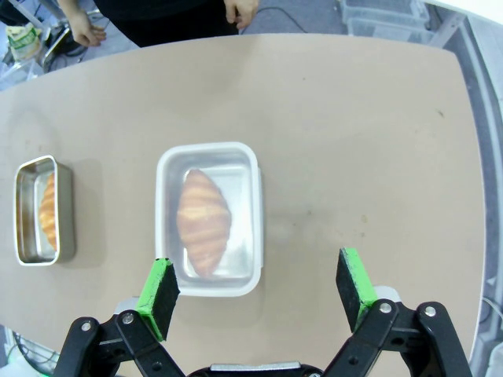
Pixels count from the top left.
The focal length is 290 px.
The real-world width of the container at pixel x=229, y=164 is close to 13.5 centimeters.
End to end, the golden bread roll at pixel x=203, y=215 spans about 13.9 centimeters.
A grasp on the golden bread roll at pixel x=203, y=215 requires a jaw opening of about 7.1 centimeters.
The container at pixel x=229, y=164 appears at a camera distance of 40.2 centimeters.
